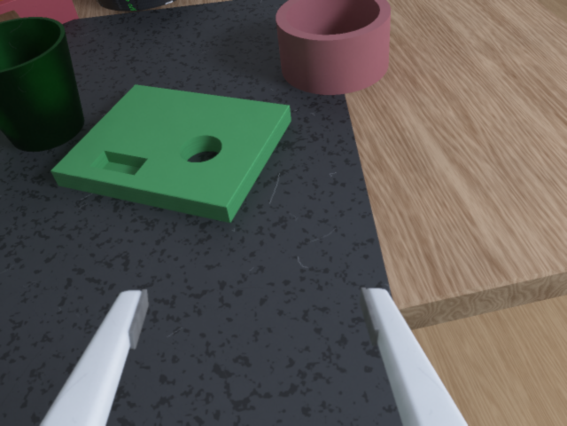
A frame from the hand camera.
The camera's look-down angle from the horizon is 45°.
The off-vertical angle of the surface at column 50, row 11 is 0°.
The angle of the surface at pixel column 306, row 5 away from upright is 0°.
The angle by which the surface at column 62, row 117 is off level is 81°.
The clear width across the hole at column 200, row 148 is 31mm.
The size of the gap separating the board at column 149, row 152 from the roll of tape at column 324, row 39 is 40mm.
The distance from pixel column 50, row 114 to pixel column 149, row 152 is 86mm.
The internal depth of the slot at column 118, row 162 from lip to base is 11mm.
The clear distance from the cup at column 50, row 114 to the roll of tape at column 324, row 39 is 161mm.
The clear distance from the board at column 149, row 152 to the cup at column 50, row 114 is 22mm.
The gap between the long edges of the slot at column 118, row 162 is 18mm.
